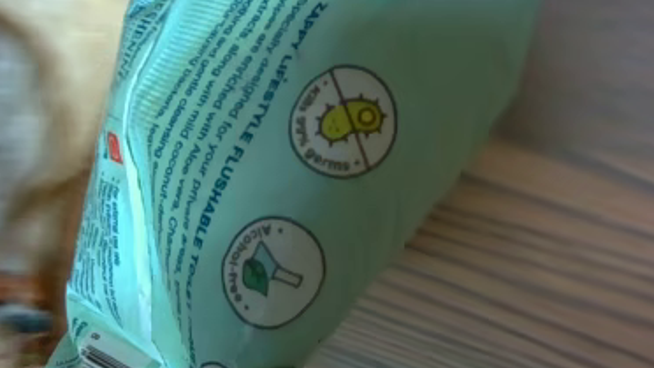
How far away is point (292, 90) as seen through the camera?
0.255 ft

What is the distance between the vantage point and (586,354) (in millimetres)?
155

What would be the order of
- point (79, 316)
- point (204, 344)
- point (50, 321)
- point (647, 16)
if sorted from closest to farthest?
point (204, 344), point (79, 316), point (647, 16), point (50, 321)

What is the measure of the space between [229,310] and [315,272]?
0.012 meters

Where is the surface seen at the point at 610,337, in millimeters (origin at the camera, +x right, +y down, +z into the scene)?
(72, 39, 153)

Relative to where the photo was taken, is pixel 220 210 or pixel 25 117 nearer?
pixel 220 210

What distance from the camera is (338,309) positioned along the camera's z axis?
7.5cm

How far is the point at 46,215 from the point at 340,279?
149mm

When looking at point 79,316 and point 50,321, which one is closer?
point 79,316

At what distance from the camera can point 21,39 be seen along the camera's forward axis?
0.527ft

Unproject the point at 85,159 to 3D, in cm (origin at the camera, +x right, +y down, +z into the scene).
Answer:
(-8.0, -0.8, 18.1)

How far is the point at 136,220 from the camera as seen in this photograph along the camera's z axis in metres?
0.094

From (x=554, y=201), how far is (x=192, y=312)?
0.109m

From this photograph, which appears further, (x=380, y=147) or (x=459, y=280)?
(x=459, y=280)

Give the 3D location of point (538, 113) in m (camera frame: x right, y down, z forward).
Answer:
(0.053, -0.018, 0.152)

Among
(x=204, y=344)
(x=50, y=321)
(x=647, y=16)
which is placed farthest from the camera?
(x=50, y=321)

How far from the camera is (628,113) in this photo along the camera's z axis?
14.7 centimetres

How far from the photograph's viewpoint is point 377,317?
0.169 metres

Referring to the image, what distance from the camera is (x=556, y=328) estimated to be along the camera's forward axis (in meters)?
0.157

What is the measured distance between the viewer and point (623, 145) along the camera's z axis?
0.486 feet

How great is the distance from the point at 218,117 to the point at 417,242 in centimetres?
9.6

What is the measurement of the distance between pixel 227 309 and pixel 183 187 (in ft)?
0.063

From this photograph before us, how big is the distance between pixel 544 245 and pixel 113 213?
0.110m
